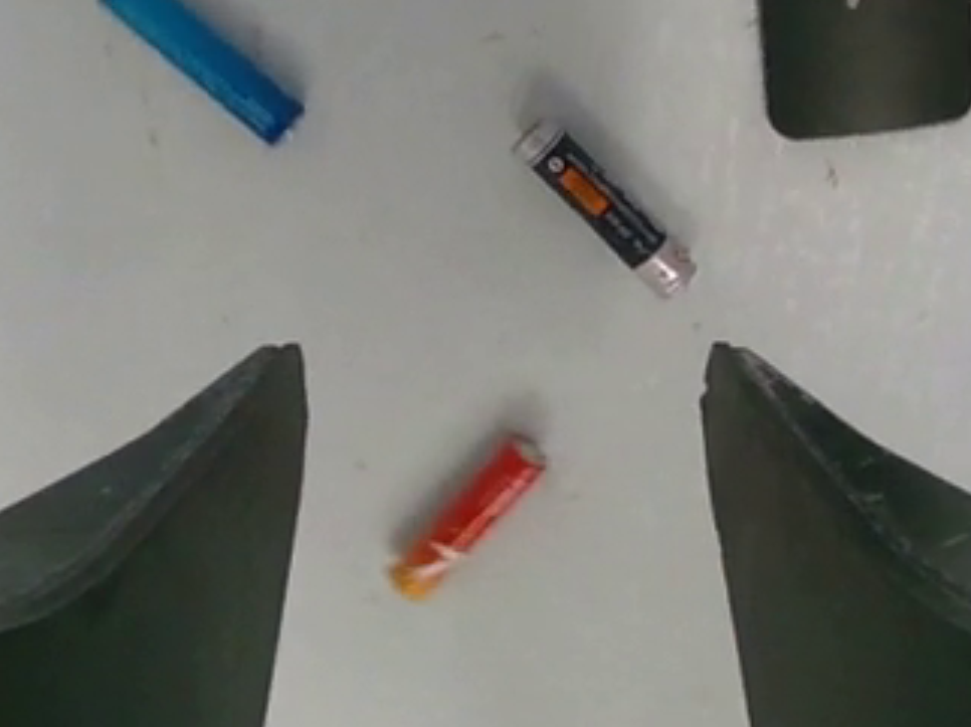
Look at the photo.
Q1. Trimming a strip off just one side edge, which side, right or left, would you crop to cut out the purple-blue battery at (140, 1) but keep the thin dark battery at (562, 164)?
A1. left

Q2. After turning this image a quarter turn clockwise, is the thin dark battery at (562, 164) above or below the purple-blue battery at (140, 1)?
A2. below

